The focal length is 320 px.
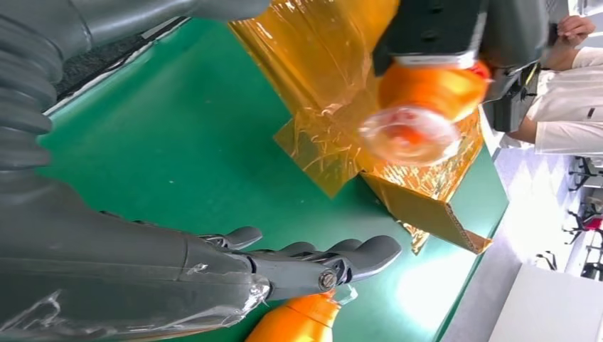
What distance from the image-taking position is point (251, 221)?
0.296m

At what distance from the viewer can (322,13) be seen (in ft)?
1.123

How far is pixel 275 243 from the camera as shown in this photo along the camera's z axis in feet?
1.032

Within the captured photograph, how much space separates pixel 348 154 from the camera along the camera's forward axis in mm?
375

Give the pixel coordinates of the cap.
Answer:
(409, 135)

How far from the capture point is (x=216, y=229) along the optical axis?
0.275 m

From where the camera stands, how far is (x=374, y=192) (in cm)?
40.9
